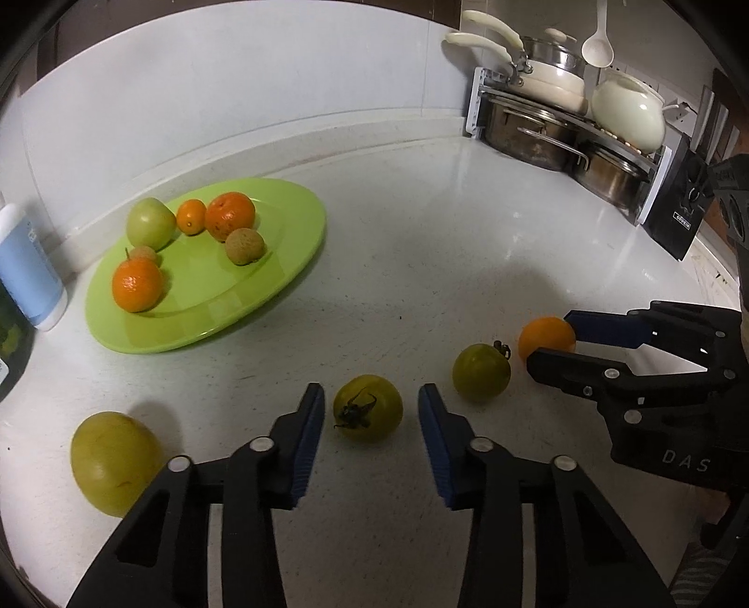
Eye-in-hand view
### Cropping away the upper part of the picture bit by bit, which of the yellow-green tomato at pixel column 368, row 406 or the green apple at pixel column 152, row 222 is the last to remain?
The yellow-green tomato

### In image coordinates where x increases rightward, what sign, positive or negative, does the horizontal displacement from the green apple to the yellow-green tomato at pixel column 368, row 406 have?
Positive

### To get the green apple sliding away from the yellow-green tomato at pixel column 368, row 406, which side of it do I hit, right or left, camera view?
Right

### In a depth visualization where nearer surfaces are drawn brighter, which would appear darker, the green apple or the yellow-green tomato at pixel column 368, row 406?
The green apple

